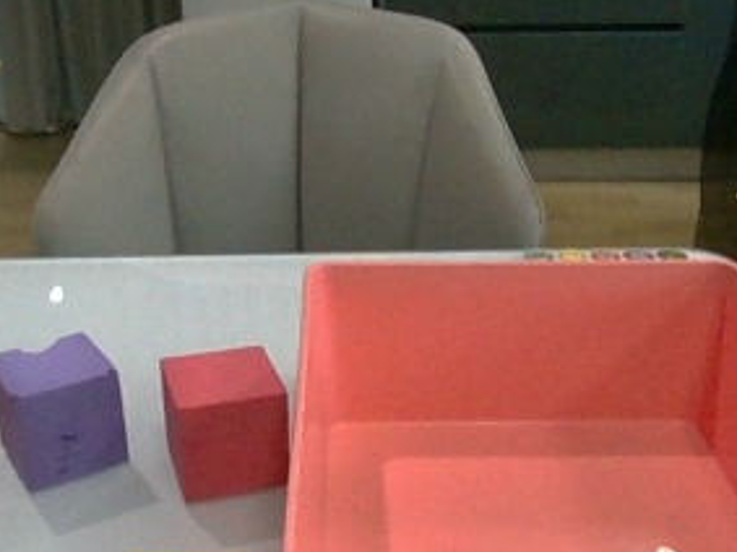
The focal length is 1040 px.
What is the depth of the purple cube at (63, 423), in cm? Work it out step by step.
Physical size: about 7.5 cm
Edges: (44, 349), (77, 478)
Size in the image = sqrt((77 - 44)^2 + (478 - 349)^2) = 133 px
Depth = focal length * physical size / size in the image = 1040 * 7.5 / 133 = 58.6 cm
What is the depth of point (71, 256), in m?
0.954
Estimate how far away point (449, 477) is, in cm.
58.4
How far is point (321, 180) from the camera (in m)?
1.064
